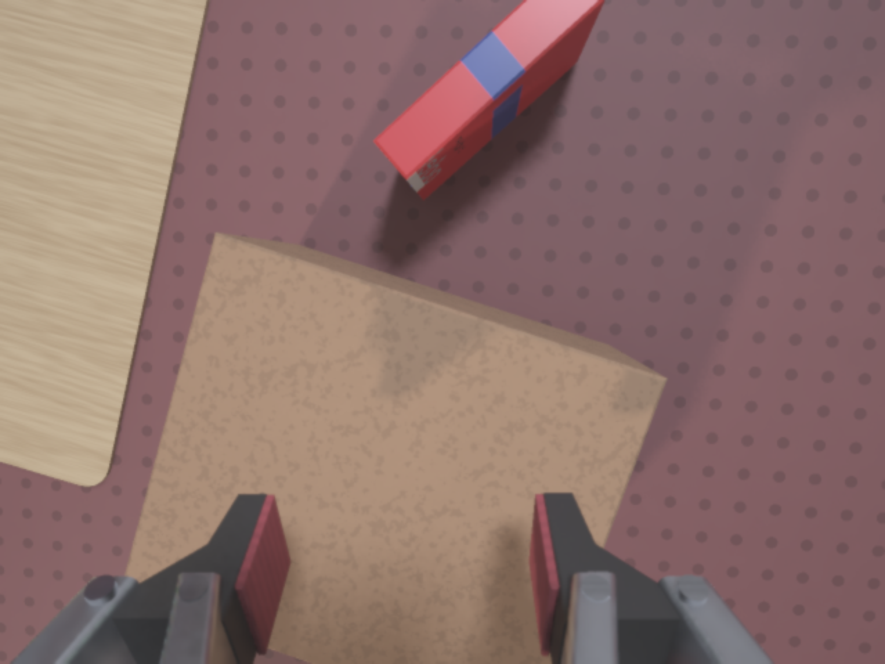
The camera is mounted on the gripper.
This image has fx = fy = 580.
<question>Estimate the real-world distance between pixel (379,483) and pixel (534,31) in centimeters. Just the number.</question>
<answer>12.3</answer>
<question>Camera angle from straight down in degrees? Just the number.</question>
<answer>7</answer>
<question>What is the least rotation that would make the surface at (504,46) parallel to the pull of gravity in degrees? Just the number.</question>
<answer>90</answer>
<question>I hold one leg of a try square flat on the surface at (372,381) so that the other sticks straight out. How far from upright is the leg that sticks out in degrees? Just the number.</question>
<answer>0</answer>
